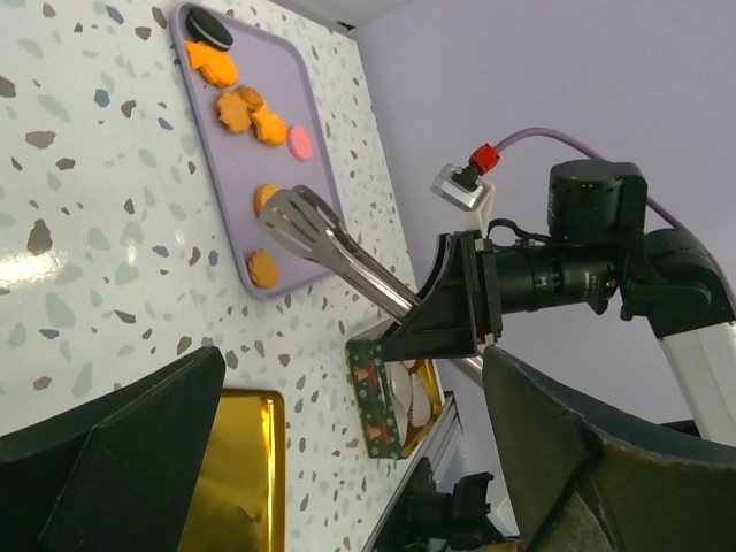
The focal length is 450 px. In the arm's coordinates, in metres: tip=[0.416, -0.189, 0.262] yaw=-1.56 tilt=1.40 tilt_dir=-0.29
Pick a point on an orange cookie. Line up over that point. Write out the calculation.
Orange cookie: at (261, 265)
Going straight down, the gripper lands: left of the image
Offset right in the image ≈ 0.184 m
Offset up in the image ≈ 0.153 m
Image right, in the arm's axes = (cos(yaw), sin(yaw)) = (cos(-1.56), sin(-1.56)) = (0.011, -1.000)
Image up, in the arm's axes = (-sin(yaw), cos(yaw)) = (1.000, 0.011)
Move = offset right × image right + offset up × image up = 0.184 × (0.011, -1.000) + 0.153 × (1.000, 0.011) = (0.155, -0.182) m
Target = tip + move = (0.416, -0.189) + (0.155, -0.182) = (0.571, -0.371) m
Distance to move = √(0.155² + (-0.182)²) = 0.239 m
Already lined up (within 0.02 m)? 0.239 ≥ 0.02, so no
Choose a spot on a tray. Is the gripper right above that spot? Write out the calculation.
Tray: at (244, 163)
Going straight down, the gripper lands: left of the image
Offset right in the image ≈ 0.154 m
Offset up in the image ≈ 0.263 m
Image right, in the arm's axes = (cos(yaw), sin(yaw)) = (cos(-1.56), sin(-1.56)) = (0.011, -1.000)
Image up, in the arm's axes = (-sin(yaw), cos(yaw)) = (1.000, 0.011)
Move = offset right × image right + offset up × image up = 0.154 × (0.011, -1.000) + 0.263 × (1.000, 0.011) = (0.265, -0.151) m
Target = tip + move = (0.416, -0.189) + (0.265, -0.151) = (0.681, -0.340) m
Distance to move = √(0.265² + (-0.151)²) = 0.305 m
Lined up (within 0.02 m)? 0.305 ≥ 0.02, so no
